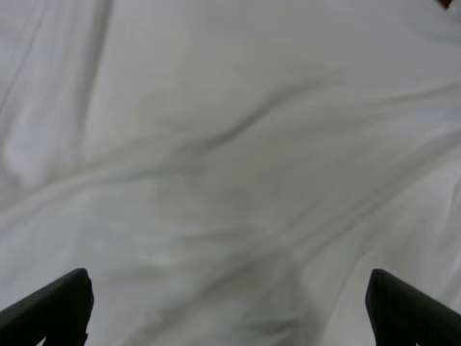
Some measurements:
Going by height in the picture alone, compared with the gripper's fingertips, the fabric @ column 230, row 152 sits higher.
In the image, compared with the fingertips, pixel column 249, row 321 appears lower.
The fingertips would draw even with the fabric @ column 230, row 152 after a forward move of 0.16 m.
